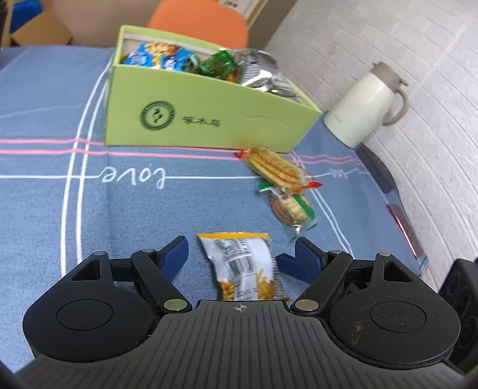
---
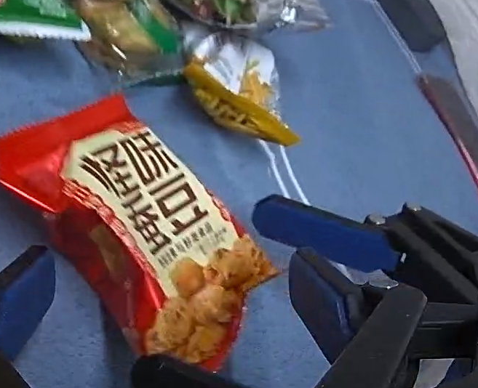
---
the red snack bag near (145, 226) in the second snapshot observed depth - 0.169 m
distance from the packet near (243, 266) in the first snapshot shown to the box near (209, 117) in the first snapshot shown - 0.163 m
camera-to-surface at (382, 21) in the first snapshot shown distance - 0.505 m
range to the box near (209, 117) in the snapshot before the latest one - 0.237 m
